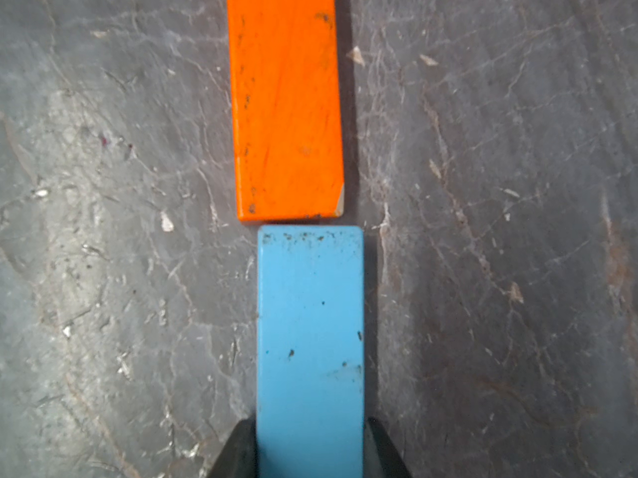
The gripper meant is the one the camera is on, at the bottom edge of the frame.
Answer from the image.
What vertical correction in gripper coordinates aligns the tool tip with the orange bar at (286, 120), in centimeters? up: 8 centimeters
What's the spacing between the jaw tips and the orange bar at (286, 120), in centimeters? 8 centimeters
